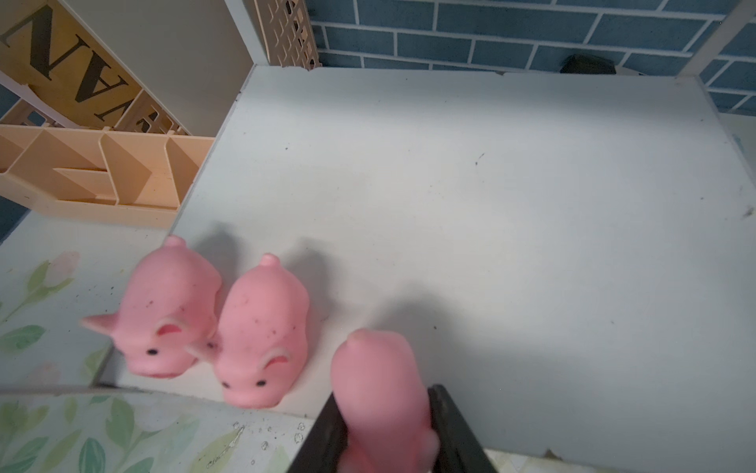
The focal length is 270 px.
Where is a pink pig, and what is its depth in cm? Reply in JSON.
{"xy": [256, 352], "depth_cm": 8.7}
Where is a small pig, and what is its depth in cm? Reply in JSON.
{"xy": [163, 317], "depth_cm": 9.2}
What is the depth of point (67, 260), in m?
0.337
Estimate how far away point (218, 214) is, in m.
0.142
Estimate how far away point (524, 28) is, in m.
0.392
